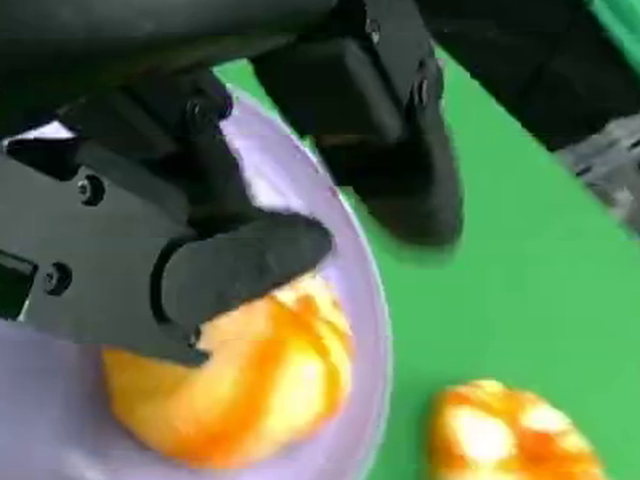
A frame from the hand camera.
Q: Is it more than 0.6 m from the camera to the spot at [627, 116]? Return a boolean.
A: True
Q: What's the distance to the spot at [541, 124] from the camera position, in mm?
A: I'd say 879 mm.
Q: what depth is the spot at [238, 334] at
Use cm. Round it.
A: I'd estimate 20 cm.
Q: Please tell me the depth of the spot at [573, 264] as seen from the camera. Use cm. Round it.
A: Around 49 cm.
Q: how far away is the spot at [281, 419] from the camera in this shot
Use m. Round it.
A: About 0.21 m.
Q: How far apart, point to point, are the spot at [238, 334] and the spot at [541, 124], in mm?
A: 780 mm or so.
